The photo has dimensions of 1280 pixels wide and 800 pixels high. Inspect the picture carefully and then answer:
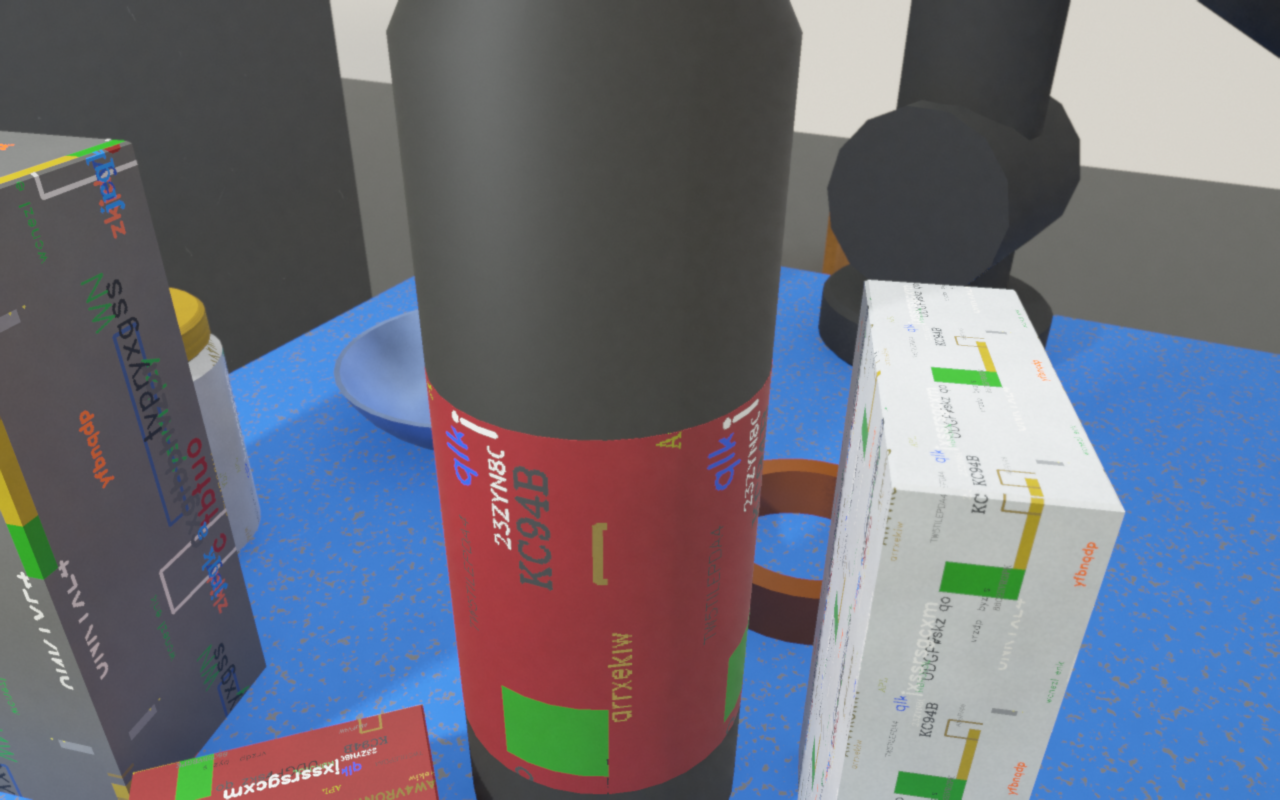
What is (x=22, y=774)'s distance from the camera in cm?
28.9

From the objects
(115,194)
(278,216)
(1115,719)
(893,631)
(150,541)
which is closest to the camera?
(893,631)

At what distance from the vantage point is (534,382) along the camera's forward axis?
193 millimetres

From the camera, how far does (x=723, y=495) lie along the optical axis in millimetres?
220

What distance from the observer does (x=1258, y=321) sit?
2.758 m

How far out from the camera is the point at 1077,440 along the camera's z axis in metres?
0.165

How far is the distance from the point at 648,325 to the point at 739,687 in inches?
5.38

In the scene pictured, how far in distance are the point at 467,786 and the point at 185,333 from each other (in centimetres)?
19.8

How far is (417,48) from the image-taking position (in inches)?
6.77

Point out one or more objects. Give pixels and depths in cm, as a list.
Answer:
- box (951,555): 15.7 cm

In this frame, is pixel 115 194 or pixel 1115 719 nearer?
pixel 115 194

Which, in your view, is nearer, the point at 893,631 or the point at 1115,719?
the point at 893,631

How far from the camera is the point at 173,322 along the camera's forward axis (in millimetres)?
274

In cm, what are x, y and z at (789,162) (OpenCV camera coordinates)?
(3.2, -5.2, 20.0)

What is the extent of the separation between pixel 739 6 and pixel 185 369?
0.669 feet

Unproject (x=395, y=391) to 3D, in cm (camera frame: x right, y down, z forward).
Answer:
(-13.6, -0.5, 51.0)

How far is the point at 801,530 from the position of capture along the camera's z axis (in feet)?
1.392

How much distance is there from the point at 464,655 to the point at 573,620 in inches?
2.04
